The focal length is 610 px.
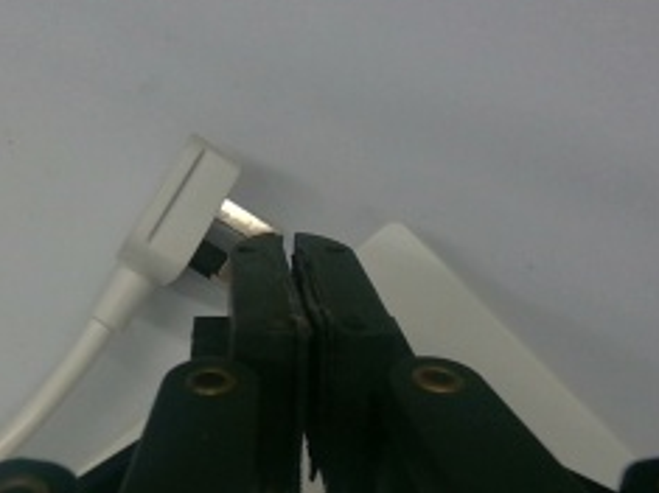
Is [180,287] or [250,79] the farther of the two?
[250,79]

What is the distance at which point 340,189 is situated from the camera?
18.1 cm

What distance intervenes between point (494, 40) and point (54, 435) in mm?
174

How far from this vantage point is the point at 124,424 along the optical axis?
15.7 cm

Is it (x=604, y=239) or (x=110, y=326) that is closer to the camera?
(x=110, y=326)

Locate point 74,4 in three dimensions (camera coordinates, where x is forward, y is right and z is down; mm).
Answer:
(206, -91, -87)

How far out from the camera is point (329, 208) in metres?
0.18

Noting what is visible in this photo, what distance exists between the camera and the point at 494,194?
180 mm

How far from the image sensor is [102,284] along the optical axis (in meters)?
0.17

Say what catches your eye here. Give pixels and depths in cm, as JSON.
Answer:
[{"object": "strip", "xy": [466, 320], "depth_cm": 14.2}, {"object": "plug", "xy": [178, 211], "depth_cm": 14.2}]

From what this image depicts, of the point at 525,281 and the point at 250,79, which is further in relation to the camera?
the point at 250,79

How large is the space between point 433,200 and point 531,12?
0.234ft

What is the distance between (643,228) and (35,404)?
164 mm

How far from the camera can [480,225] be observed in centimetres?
17.7

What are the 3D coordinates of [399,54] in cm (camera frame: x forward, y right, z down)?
(19.6, 2.1, -6.0)

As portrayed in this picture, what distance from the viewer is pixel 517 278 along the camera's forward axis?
17.1cm

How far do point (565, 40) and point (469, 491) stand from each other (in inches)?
6.81

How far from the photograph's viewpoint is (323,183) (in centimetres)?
18.1
